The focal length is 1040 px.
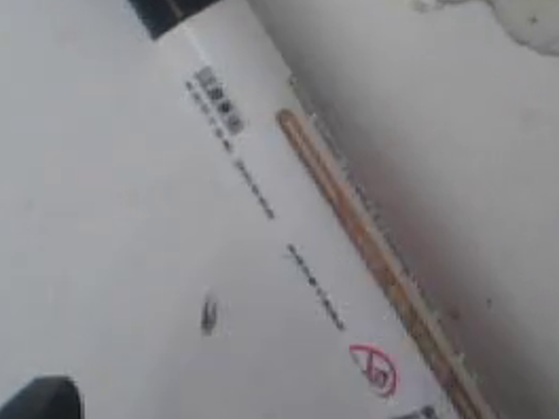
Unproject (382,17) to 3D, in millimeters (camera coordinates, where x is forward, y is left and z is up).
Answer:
(144, -14, 27)

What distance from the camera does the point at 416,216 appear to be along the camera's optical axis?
0.147 m

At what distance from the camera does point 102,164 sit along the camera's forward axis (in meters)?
0.145

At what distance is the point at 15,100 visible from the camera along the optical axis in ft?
0.470

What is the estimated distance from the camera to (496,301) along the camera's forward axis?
5.88 inches

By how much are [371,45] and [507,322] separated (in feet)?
0.145

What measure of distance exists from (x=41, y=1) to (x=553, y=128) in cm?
7.4

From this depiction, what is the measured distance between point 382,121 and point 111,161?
0.038m

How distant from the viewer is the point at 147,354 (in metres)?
0.148

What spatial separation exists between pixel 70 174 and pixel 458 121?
0.179 feet

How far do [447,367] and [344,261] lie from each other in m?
0.020

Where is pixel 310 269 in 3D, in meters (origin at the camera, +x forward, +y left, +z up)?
(0.137, -0.004, -0.008)

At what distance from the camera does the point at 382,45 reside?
145 millimetres

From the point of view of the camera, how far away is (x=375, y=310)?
0.136 m

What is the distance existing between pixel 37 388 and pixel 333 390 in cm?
5.0

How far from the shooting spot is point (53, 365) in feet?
0.482

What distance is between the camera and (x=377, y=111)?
0.145 metres

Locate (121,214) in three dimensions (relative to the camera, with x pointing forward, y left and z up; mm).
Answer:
(145, 22, -1)
